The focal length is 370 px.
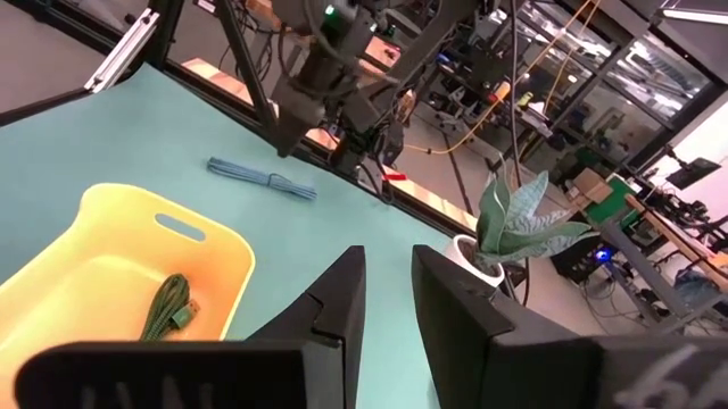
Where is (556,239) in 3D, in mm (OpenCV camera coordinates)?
(258, 50, 489)

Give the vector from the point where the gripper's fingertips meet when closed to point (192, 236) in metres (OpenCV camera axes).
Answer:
(-0.166, 0.014, 0.228)

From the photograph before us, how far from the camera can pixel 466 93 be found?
397.0cm

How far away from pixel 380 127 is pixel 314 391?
616 millimetres

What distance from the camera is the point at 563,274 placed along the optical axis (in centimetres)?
311.8

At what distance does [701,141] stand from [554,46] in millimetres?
1803

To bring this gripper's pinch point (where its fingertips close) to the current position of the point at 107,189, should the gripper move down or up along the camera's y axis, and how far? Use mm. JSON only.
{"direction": "up", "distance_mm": 29}

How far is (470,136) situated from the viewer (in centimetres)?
421.3

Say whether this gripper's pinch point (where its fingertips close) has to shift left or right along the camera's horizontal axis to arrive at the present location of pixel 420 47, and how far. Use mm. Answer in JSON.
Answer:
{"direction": "right", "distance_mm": 76}

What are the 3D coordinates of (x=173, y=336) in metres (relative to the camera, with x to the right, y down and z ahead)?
(-0.159, 0.114, 0.309)

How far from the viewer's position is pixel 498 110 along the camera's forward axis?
12.733 ft

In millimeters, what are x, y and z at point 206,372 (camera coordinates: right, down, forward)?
(-15, 16, 35)

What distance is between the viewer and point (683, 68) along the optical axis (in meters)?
3.893

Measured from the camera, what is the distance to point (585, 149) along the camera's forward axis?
4.475m

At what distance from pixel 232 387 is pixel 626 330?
362.5 centimetres

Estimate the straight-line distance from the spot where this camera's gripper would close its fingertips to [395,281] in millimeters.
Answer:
437

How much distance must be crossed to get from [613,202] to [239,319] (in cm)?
411.0

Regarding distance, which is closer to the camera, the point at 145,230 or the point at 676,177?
the point at 145,230

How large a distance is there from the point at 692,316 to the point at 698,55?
9.840ft

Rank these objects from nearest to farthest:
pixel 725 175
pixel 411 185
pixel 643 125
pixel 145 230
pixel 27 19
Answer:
pixel 145 230, pixel 27 19, pixel 411 185, pixel 725 175, pixel 643 125

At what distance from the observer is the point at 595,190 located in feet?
14.880

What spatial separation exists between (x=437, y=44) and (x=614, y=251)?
3.287m

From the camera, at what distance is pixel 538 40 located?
12.928ft

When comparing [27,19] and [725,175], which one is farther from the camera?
[725,175]

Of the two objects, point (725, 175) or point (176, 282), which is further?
point (725, 175)

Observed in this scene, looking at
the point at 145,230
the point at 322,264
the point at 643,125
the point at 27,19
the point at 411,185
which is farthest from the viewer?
the point at 643,125

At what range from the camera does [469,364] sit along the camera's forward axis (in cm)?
6.8
